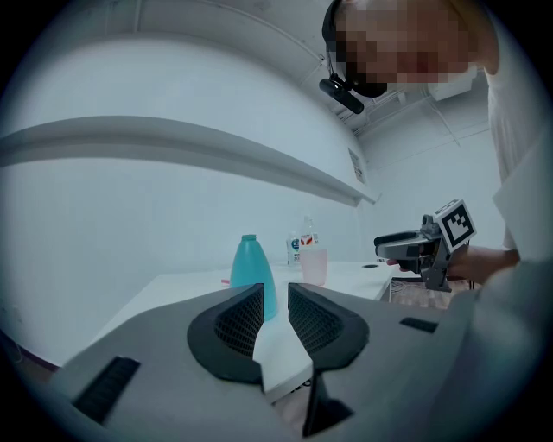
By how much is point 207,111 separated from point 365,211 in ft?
7.101

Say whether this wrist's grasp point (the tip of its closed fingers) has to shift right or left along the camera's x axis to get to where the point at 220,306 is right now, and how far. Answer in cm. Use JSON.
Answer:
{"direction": "left", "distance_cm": 4.4}

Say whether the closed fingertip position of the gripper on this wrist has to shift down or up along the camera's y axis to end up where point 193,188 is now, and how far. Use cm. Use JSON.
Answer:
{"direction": "up", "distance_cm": 22.9}

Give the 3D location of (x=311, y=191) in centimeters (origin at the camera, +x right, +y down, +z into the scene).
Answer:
(31.0, -28.2, 117.9)

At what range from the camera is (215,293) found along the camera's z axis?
8.5 cm

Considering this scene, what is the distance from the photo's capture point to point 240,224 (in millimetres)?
739

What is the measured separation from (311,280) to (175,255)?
0.605 metres

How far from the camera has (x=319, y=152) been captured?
114.4 cm

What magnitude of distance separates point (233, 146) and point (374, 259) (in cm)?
247.5

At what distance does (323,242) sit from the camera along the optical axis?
3.788 ft

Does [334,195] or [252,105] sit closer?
[252,105]

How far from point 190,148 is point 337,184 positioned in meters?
1.366

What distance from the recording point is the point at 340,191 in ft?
5.001

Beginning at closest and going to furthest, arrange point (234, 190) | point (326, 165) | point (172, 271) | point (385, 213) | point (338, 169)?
1. point (172, 271)
2. point (234, 190)
3. point (326, 165)
4. point (338, 169)
5. point (385, 213)

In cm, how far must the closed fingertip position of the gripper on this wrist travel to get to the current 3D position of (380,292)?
26.4

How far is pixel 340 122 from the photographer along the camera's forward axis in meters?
1.951

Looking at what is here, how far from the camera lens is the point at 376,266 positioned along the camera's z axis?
0.426 m

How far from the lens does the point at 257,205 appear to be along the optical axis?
32.58 inches

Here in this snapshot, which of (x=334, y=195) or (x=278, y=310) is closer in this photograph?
(x=278, y=310)

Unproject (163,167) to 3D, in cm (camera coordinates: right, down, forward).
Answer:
(-60.3, -28.3, 53.1)

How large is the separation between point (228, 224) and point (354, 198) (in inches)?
72.34

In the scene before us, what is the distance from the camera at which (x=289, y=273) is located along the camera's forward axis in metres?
0.497

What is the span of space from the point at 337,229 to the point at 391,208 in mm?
1520

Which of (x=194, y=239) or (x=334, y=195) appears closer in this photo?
(x=194, y=239)

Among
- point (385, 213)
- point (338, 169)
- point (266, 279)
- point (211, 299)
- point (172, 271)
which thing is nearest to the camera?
point (211, 299)

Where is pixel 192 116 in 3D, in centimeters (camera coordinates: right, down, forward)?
(-45.2, -55.2, 50.4)

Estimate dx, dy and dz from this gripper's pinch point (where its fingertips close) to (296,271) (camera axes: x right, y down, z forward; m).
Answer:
(0.069, 0.153, 0.405)
